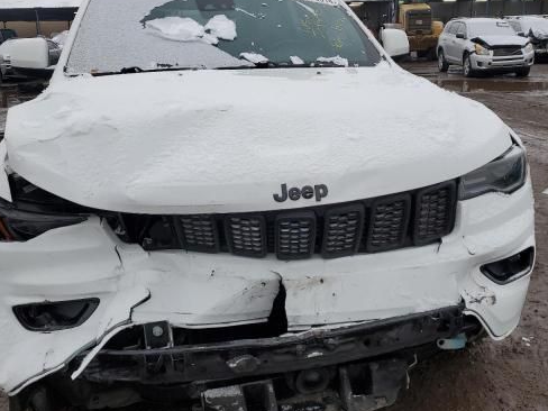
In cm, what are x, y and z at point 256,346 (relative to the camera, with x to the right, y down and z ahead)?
(-5, 44, 183)

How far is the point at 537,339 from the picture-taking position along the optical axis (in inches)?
120

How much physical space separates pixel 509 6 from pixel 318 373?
35.2 m

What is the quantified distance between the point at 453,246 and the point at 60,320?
137 centimetres

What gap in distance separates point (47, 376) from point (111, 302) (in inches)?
12.8

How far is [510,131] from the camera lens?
2584 millimetres

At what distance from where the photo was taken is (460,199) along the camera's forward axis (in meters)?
2.15

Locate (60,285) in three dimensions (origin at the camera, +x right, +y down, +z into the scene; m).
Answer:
(-0.68, 0.26, 1.89)

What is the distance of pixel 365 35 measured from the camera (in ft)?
12.3

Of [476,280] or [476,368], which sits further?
[476,368]

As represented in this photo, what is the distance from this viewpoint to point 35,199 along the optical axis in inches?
80.5

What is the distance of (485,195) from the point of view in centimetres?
223

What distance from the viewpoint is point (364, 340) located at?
1.93 m

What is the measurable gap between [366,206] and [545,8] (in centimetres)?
3668

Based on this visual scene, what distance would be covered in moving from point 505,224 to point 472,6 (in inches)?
1318

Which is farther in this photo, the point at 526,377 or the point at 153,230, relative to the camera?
the point at 526,377

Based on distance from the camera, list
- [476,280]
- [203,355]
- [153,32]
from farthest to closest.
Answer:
1. [153,32]
2. [476,280]
3. [203,355]

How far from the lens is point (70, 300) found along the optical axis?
1.90 m

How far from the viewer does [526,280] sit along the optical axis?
2.32 metres

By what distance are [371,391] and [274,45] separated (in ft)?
6.85

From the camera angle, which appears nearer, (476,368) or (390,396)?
(390,396)

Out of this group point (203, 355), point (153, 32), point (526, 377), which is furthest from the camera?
point (153, 32)

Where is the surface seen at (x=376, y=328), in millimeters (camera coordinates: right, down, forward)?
(337, 404, 1917)
